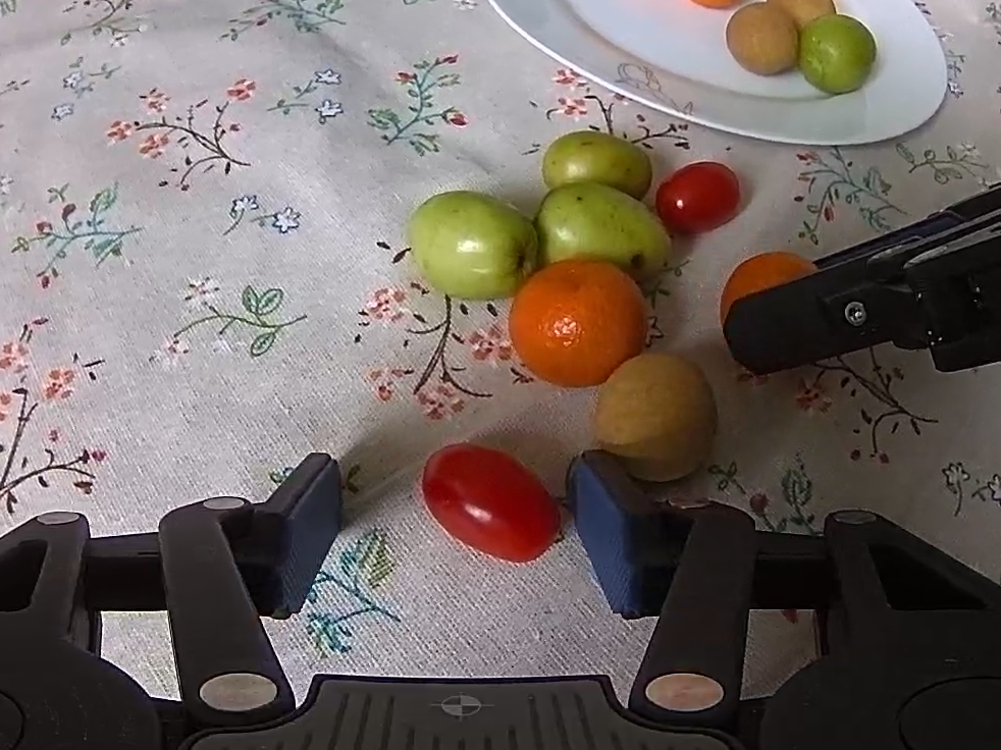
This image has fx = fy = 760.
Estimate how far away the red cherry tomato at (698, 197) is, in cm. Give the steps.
Real size ≈ 1.9 cm
Opposite edges: (683, 167), (713, 227)
Size in the image = √((713 − 683)² + (227 − 167)²) = 67 px
Distance = focal length × real size ÷ size in the image = 760 × 1.9 ÷ 67 = 21.6 cm
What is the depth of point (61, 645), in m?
0.06
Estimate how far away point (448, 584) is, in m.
0.15
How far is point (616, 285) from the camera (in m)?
0.17
